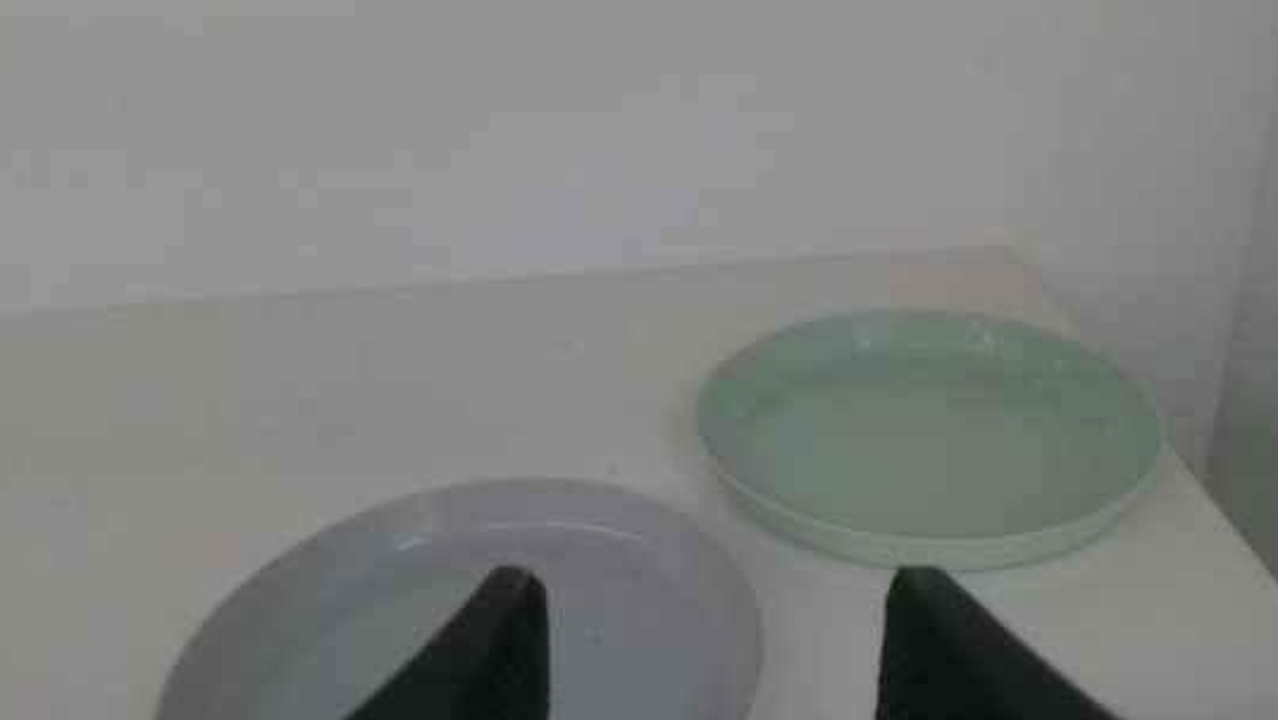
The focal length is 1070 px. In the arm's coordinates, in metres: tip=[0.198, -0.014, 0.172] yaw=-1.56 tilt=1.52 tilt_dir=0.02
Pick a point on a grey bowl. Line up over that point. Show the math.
Grey bowl: pixel (375, 635)
Spot straight below the gripper: below the picture
Gap right in the picture ≈ -0.121 m
Gap up in the picture ≈ 0.201 m
Picture right, in the arm's axes = (cos(yaw), sin(yaw)) = (cos(-1.56), sin(-1.56)) = (0.011, -1.000)
Picture up, in the arm's axes = (-sin(yaw), cos(yaw)) = (1.000, 0.011)
Move = gap right * picture right + gap up * picture up = -0.121 * (0.011, -1.000) + 0.201 * (1.000, 0.011) = (0.200, 0.123) m
Goal = tip + move = (0.198, -0.014) + (0.200, 0.123) = (0.398, 0.109) m
Distance to move = sqrt(0.200^2 + 0.123^2) = 0.235 m
Lined up before moving (within 0.02 m)? 0.235 >= 0.02, so no
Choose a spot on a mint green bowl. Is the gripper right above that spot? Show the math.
Mint green bowl: pixel (926, 432)
Spot straight below the gripper: below the picture
Gap right in the picture ≈ 0.090 m
Gap up in the picture ≈ 0.318 m
Picture right, in the arm's axes = (cos(yaw), sin(yaw)) = (cos(-1.56), sin(-1.56)) = (0.011, -1.000)
Picture up, in the arm's axes = (-sin(yaw), cos(yaw)) = (1.000, 0.011)
Move = gap right * picture right + gap up * picture up = 0.090 * (0.011, -1.000) + 0.318 * (1.000, 0.011) = (0.319, -0.087) m
Goal = tip + move = (0.198, -0.014) + (0.319, -0.087) = (0.517, -0.101) m
Distance to move = sqrt(0.319^2 + (-0.087)^2) = 0.331 m
Lined up (within 0.02 m)? 0.331 >= 0.02, so no
